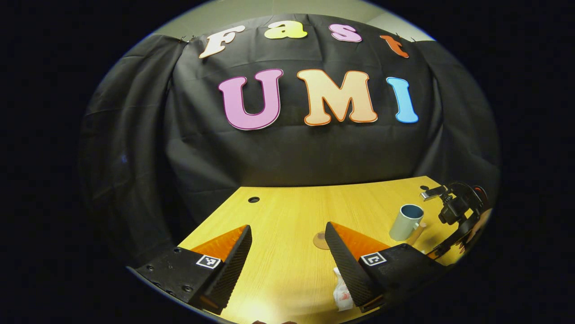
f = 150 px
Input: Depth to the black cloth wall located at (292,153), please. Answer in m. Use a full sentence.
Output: Relative to the camera, the black cloth wall located at (292,153) sits at a depth of 0.631 m.
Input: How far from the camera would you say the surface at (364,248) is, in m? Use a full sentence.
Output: The distance between the lens and the surface at (364,248) is 0.083 m.
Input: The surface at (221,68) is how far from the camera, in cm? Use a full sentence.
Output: The distance from the camera to the surface at (221,68) is 50.8 cm.
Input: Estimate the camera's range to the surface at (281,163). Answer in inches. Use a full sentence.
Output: The z-distance from the camera to the surface at (281,163) is 25.6 in.
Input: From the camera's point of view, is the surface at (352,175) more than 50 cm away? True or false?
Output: true
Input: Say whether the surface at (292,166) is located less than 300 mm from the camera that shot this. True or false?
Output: false
